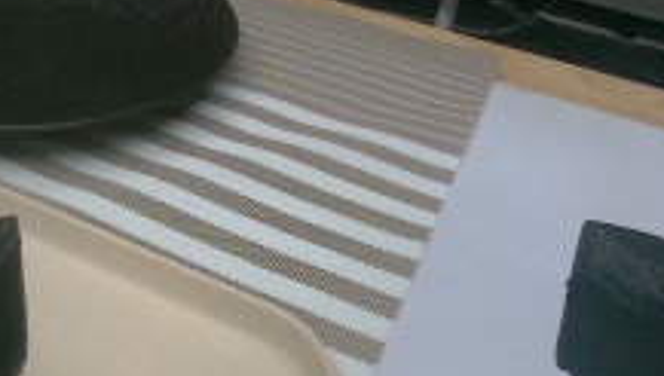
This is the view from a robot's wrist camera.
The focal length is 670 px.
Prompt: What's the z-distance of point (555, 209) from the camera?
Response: Around 31.0 cm.

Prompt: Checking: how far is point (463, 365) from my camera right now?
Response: Around 23.0 cm.

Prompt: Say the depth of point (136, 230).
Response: Around 25.1 cm.

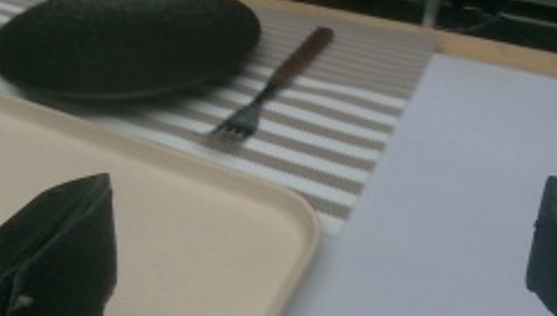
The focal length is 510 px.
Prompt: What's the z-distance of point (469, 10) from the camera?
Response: Around 205.5 cm.

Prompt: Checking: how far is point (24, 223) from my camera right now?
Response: Around 7.3 cm.

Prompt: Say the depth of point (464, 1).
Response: Around 203.4 cm.

